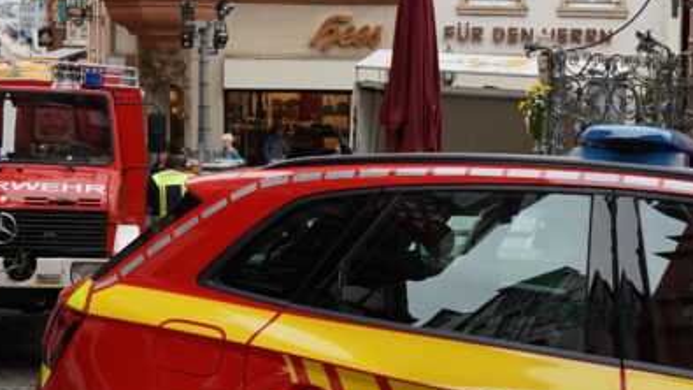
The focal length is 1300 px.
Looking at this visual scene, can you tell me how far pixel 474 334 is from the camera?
3584 mm

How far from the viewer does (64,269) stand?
9657 millimetres

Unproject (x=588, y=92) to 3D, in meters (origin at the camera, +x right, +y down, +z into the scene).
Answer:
(2.42, -1.03, 12.98)

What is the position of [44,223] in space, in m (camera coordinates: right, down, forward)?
(-2.27, 0.22, 9.70)

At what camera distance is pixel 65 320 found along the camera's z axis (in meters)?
4.18

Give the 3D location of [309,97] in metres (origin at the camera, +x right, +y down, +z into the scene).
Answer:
(-0.78, -2.06, 27.35)

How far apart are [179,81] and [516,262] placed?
78.8 feet

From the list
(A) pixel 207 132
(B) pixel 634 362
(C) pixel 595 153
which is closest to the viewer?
(B) pixel 634 362

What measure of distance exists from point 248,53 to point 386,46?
294 cm

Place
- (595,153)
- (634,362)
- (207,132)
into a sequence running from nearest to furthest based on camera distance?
(634,362)
(595,153)
(207,132)

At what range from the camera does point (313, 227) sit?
3878mm

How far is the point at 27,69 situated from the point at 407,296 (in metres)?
7.93

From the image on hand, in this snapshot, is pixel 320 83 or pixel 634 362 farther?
pixel 320 83

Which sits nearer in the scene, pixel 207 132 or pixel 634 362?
pixel 634 362

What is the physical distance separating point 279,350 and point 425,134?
851cm

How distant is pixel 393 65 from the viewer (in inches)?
477

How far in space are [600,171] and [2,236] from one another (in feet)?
22.5

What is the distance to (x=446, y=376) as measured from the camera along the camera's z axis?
11.5 feet

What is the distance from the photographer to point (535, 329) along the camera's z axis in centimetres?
353

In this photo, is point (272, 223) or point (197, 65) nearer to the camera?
point (272, 223)

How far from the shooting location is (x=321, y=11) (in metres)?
27.2

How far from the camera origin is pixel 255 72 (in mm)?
27074

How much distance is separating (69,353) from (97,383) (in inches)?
7.6
